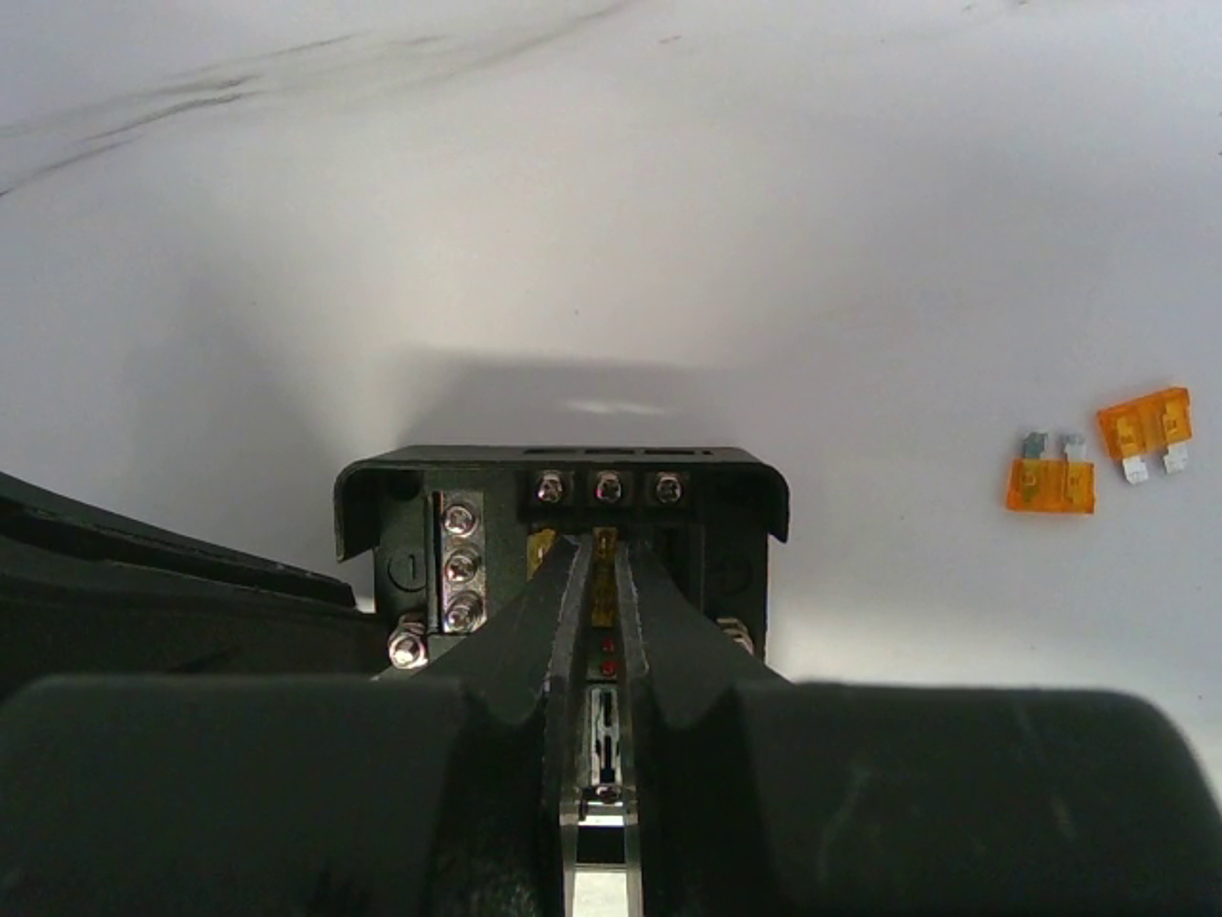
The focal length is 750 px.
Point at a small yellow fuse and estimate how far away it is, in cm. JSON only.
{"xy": [1045, 486], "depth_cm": 17.2}
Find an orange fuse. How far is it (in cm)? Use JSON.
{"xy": [1142, 425], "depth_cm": 17.0}
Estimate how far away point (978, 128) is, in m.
0.163
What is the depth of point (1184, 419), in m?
0.168
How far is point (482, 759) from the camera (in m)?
0.045
